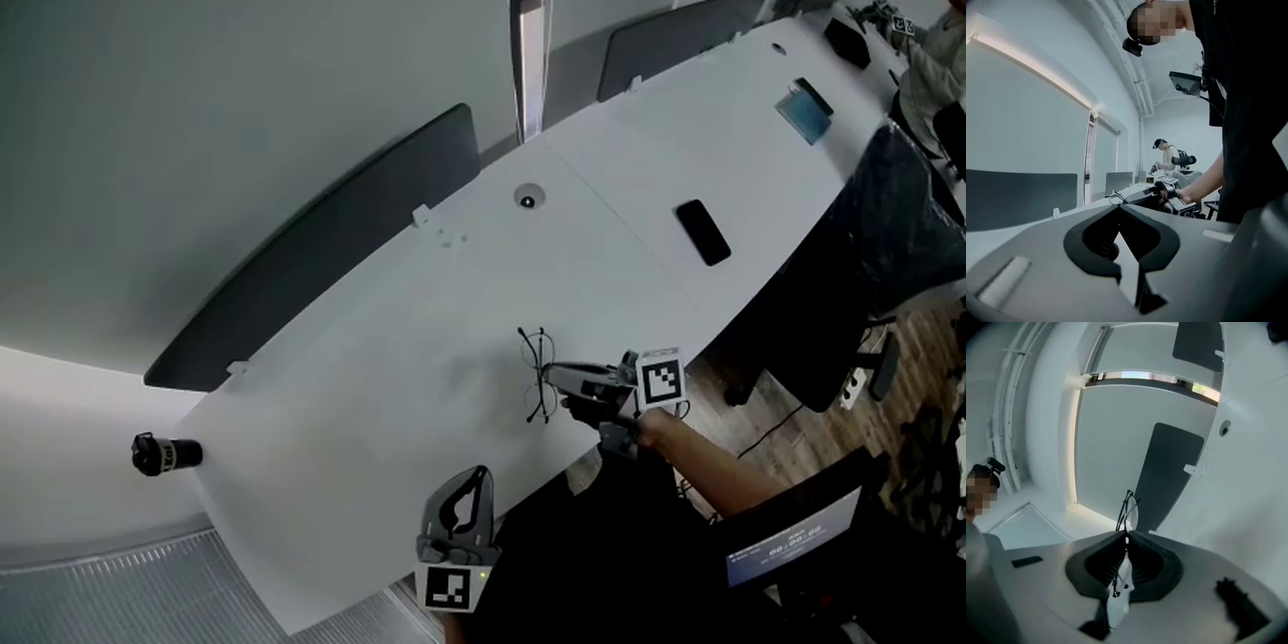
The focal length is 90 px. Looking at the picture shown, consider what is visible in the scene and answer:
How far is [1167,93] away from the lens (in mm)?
2236

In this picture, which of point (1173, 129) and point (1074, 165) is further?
point (1173, 129)

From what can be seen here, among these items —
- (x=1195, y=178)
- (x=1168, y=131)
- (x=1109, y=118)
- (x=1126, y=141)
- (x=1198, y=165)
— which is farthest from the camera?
(x=1168, y=131)

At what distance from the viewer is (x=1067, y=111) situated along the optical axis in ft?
2.235

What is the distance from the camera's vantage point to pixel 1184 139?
2442mm

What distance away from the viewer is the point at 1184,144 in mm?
2421

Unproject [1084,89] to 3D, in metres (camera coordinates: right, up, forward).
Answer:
(-0.382, 0.672, 0.700)

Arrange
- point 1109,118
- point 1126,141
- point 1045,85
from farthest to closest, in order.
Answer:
1. point 1126,141
2. point 1109,118
3. point 1045,85

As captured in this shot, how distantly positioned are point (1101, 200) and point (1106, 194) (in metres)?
0.123

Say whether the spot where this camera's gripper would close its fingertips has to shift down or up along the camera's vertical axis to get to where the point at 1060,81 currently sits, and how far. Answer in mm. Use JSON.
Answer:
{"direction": "up", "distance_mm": 728}

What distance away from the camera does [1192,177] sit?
1070 mm

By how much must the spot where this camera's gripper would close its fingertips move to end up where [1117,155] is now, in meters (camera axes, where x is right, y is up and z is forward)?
(-0.181, 0.153, 1.651)

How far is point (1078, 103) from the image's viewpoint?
30.97 inches

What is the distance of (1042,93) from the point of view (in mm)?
441

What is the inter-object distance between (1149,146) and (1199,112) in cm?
186.8

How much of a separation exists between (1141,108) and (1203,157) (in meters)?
2.197

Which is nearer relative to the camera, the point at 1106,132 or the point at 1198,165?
the point at 1106,132

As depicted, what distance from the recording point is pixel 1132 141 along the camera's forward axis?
2.031 meters

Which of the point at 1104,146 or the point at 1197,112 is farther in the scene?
the point at 1197,112

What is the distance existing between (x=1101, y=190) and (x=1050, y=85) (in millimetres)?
1314

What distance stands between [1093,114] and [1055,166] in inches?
32.73

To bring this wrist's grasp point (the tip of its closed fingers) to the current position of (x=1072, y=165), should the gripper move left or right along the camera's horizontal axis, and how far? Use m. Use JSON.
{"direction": "left", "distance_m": 0.483}

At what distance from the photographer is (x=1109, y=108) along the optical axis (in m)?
1.097

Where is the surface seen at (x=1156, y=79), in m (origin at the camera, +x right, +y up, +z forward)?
(0.742, 1.940, 1.794)

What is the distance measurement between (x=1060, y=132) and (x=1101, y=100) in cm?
57.8

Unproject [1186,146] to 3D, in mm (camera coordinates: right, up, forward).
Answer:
(1652, 405, 2407)

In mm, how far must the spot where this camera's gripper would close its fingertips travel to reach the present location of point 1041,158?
698
